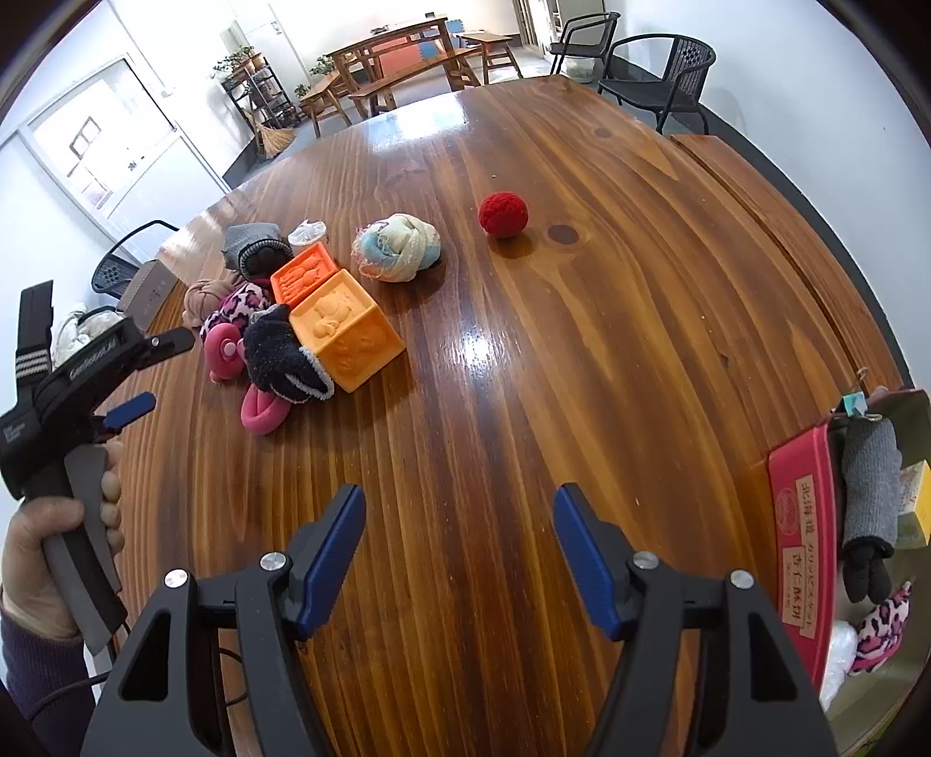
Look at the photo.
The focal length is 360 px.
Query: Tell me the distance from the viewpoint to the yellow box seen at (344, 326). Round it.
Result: 21 centimeters
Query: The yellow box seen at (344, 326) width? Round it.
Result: 5 centimeters
